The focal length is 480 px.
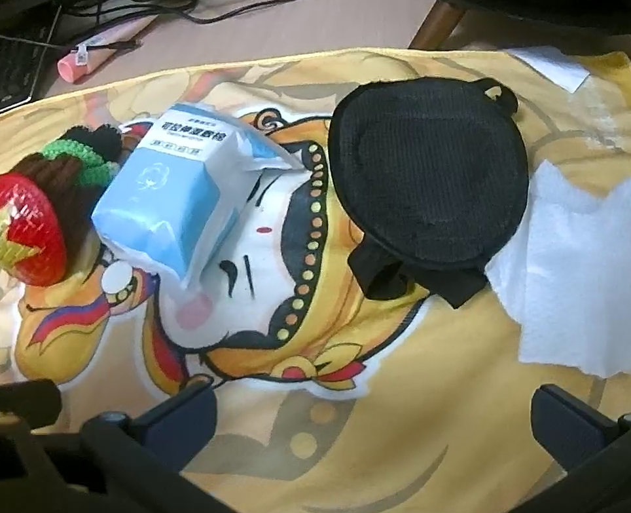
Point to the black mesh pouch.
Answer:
(428,183)

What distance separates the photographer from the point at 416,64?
332 millimetres

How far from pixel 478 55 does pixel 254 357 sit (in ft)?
0.884

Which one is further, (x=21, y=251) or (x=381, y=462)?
(x=21, y=251)

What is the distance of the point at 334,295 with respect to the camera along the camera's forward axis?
0.238 m

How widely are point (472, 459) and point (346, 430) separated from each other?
0.055 metres

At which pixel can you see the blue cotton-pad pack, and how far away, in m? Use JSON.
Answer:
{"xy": [176, 206], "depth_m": 0.235}

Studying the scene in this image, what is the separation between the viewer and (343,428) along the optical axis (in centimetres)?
19.9

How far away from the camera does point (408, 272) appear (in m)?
0.222

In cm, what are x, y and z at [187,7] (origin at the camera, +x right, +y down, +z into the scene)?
(-14.5, -26.8, 47.0)

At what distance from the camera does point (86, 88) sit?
1.372 ft

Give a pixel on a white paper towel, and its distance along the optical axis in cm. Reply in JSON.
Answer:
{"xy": [592, 285], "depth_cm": 20.1}

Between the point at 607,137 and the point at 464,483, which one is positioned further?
the point at 607,137

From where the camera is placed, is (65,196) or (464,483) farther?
(65,196)

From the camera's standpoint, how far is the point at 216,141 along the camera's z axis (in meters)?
0.252

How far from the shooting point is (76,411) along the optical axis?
0.737 feet

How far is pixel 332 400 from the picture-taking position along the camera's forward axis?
207 mm

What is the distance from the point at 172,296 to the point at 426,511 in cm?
16.6

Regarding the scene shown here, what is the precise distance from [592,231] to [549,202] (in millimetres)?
28

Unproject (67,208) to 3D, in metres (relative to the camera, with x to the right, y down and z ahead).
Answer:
(-0.144, -0.028, 0.256)
